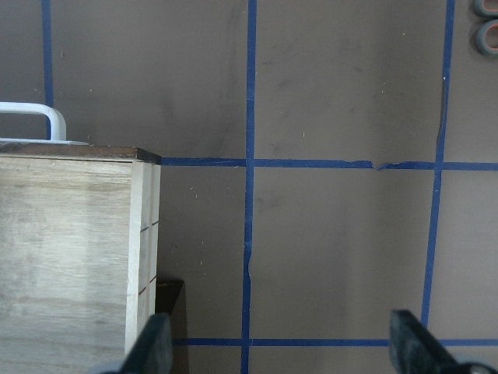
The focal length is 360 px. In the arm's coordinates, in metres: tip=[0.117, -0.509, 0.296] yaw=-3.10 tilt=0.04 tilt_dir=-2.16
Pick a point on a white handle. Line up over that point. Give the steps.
White handle: at (23, 108)
Spot straight below the gripper: (256, 217)
Offset right in the image ≈ -0.195 m
Offset up in the image ≈ 0.118 m
Image right, in the arm's axes = (cos(yaw), sin(yaw)) = (cos(-3.10), sin(-3.10)) = (-0.999, -0.042)
Image up, in the arm's axes = (-sin(yaw), cos(yaw)) = (0.042, -0.999)
Move = offset right × image right + offset up × image up = -0.195 × (-0.999, -0.042) + 0.118 × (0.042, -0.999) = (0.200, -0.110) m
New position = tip + move = (0.117, -0.509) + (0.200, -0.110) = (0.317, -0.619) m
Distance to move = √(0.200² + (-0.110)²) = 0.228 m
Lined up to begin with (within 0.02 m)? 0.228 ≥ 0.02, so no
